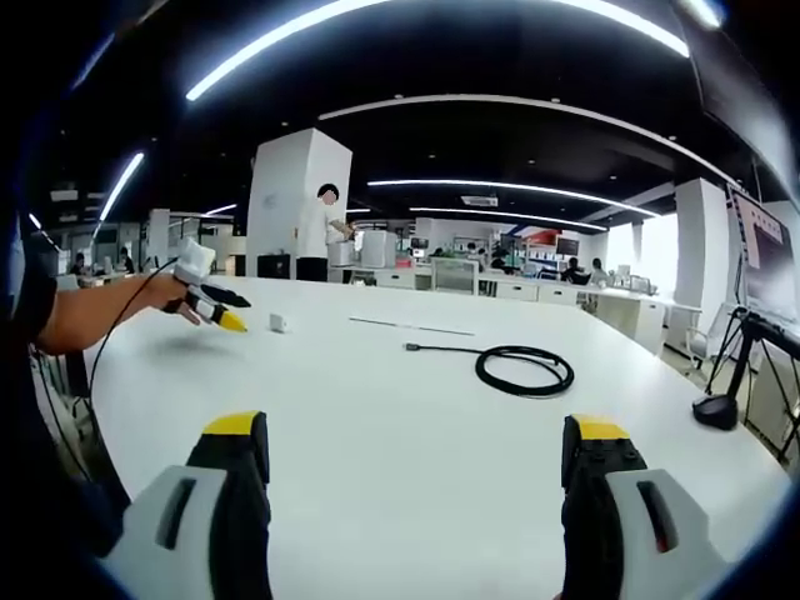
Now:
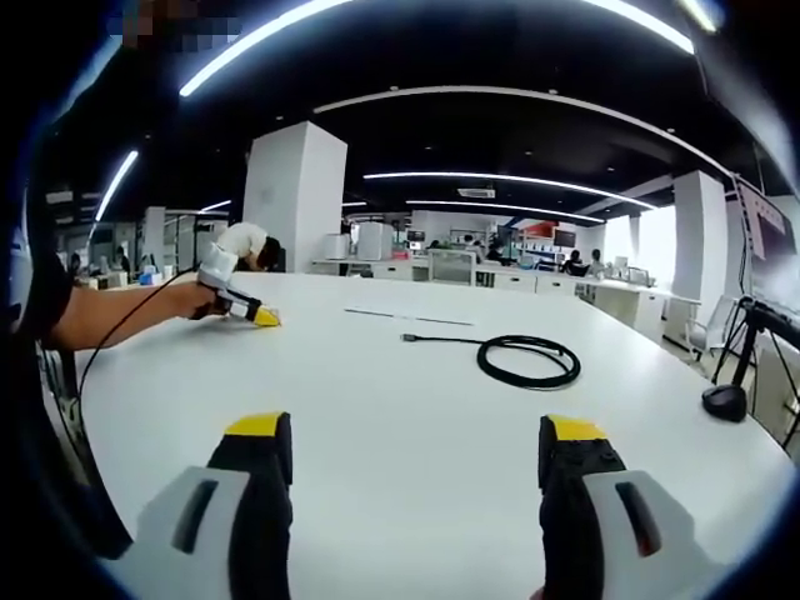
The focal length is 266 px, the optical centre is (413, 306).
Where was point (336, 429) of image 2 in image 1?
[340, 432]
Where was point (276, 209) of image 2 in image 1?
[281, 214]
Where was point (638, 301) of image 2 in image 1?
[638, 310]
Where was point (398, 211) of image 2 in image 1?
[401, 219]
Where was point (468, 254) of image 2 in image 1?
[470, 262]
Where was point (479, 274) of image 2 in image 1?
[481, 282]
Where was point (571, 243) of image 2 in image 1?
[574, 251]
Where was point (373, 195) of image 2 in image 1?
[377, 202]
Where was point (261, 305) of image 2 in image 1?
moved
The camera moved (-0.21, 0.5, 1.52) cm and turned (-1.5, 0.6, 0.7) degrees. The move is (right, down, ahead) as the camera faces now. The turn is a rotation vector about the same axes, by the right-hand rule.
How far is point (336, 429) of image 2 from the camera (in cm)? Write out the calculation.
Same point in image 1: (340, 432)
Lens distortion: too large to triangulate
Depth by eye ≈ 20.1 cm
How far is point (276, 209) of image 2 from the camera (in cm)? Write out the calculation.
Same point in image 1: (281, 214)
Lens distortion: too large to triangulate
Depth by eye ≈ 276.1 cm
